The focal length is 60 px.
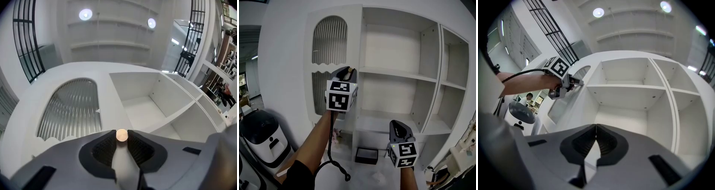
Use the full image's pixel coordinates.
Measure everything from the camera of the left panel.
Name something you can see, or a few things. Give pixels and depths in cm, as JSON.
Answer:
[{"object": "knob", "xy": [122, 135], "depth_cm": 10.0}]

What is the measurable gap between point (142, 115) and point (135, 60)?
4799mm

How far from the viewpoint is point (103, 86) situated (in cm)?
21.5

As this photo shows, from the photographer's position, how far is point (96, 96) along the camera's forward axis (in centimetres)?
18.0

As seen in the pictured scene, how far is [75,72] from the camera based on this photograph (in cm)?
96.0

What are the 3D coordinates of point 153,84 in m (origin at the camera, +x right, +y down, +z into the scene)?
(0.289, -0.091, 0.487)

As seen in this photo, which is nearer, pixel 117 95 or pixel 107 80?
pixel 117 95

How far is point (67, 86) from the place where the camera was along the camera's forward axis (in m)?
0.215

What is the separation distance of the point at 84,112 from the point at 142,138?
130 millimetres

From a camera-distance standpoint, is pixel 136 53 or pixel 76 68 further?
pixel 136 53

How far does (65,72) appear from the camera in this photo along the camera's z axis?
0.975 m

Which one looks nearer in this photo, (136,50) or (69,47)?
(69,47)

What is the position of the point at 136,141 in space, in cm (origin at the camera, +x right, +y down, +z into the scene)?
(2.4, 6.5, 7.5)

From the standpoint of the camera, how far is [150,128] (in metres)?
0.127

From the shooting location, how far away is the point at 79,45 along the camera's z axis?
9.012ft

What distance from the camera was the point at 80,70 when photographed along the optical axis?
3.305ft

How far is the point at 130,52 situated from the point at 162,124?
470.2cm

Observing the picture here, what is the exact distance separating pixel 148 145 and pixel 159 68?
5630 millimetres
